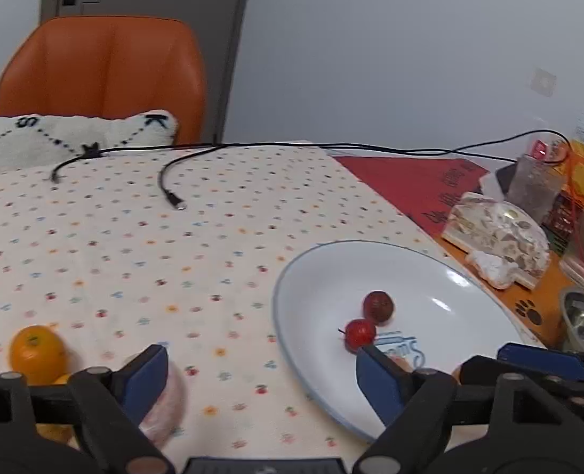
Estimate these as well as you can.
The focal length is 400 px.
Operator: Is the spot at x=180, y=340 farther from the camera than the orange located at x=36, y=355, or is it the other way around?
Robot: The spot at x=180, y=340 sits farther back.
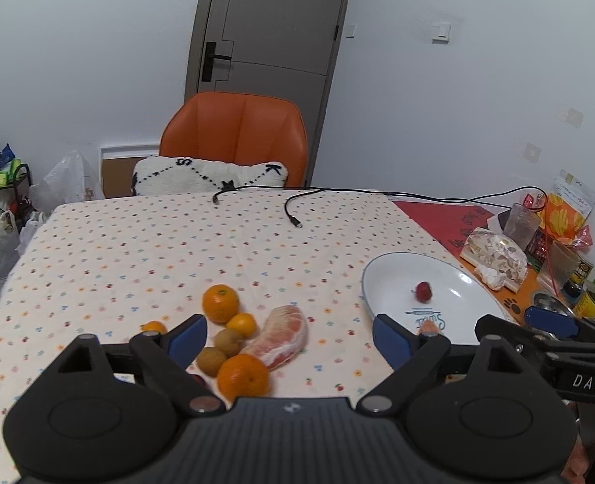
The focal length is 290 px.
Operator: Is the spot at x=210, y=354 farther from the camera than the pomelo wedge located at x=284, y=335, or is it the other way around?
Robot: The pomelo wedge located at x=284, y=335 sits farther back.
